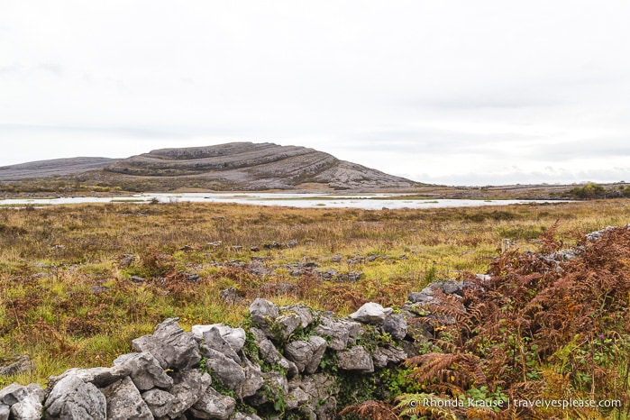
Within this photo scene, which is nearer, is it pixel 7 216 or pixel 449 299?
pixel 449 299

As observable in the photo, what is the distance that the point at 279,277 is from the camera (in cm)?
1169

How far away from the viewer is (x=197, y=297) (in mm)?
8664

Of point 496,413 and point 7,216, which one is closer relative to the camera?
point 496,413

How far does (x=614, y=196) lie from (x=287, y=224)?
216 ft

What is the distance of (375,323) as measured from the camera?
257 inches

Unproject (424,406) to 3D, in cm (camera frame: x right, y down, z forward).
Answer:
(139, 248, 443)

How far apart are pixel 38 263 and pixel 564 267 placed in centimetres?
1690

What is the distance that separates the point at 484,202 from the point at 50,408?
2778 inches

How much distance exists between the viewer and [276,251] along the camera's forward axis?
16875mm

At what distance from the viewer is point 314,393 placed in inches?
208

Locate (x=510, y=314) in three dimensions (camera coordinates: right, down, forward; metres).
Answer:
(3.25, 1.73, 5.80)

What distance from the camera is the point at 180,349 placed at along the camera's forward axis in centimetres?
412

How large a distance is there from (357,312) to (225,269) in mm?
6497

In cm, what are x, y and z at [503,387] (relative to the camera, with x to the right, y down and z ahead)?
(269, 253, 499)

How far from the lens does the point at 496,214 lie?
3397 centimetres

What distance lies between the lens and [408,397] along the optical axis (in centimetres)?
459

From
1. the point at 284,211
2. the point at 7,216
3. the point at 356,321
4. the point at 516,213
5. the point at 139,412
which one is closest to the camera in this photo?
the point at 139,412

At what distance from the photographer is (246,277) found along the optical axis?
11.1 meters

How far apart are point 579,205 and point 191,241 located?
49.8 meters

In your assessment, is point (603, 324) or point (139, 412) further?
point (603, 324)

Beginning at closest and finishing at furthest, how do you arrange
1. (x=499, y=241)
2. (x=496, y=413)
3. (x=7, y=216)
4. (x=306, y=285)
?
(x=496, y=413)
(x=306, y=285)
(x=499, y=241)
(x=7, y=216)

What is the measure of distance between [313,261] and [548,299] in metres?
9.08
